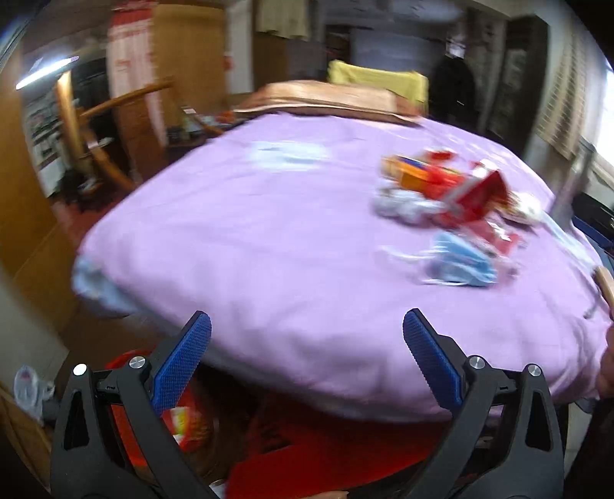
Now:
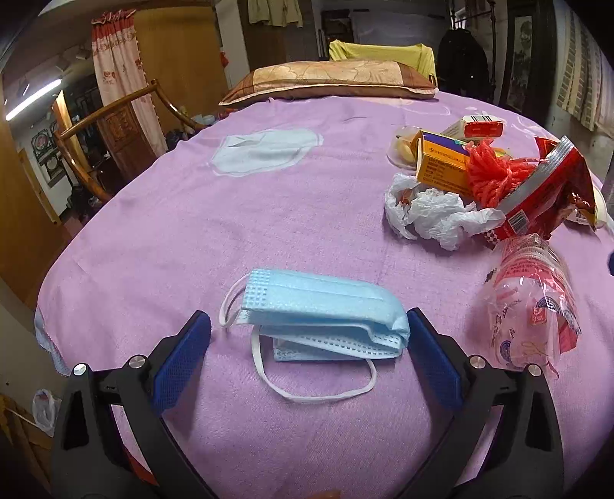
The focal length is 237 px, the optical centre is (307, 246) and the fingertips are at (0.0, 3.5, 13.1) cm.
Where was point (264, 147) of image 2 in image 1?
[289, 154]
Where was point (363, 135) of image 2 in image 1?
[361, 153]
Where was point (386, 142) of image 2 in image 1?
[377, 160]
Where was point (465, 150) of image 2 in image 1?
[426, 169]
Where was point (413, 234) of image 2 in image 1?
[390, 213]
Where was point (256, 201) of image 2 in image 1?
[288, 189]
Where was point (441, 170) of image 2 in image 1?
[410, 179]
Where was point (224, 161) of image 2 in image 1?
[259, 160]
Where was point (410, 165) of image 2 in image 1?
[393, 177]
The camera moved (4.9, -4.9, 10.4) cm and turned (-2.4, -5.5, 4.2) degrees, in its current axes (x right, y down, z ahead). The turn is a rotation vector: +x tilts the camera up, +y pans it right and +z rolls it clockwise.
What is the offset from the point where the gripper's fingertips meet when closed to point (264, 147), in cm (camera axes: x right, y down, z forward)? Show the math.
Match in image 1: (289, 154)
Lens distortion: small
Without the rotation = (289, 154) rotated by (2.4, 5.5, -4.2) degrees = (305, 144)
Parallax in x = 305 − 264 = 41 px
Pixels from centre = 305 − 307 = -2 px
Depth = (focal length × move right − pixels from centre × move ahead) ÷ parallax = (237 × 4.9 − (-2) × 10.4) ÷ 41 = (1161.3 − (-20.8)) ÷ 41 = 1182.1 ÷ 41 = 28.8 cm
Right of the camera ≈ -5.7 cm
Down from the camera ≈ -13.0 cm
Offset = (right, down, depth) − fingertips = (-5.7, -13.0, 28.8) − (0.0, 3.5, 13.1) = (-5.7, -16.5, 15.7) cm
Between the fingers? no
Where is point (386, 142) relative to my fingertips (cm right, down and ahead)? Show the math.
Match in image 1: (377, 160)
Lens distortion: too large to triangulate
Estimated depth ≈ 27.2 cm
Right of the camera ≈ 10.1 cm
Down from the camera ≈ -13.4 cm
Offset = (right, down, depth) − fingertips = (10.1, -13.4, 27.2) − (0.0, 3.5, 13.1) = (10.1, -16.9, 14.1) cm
Between the fingers? no
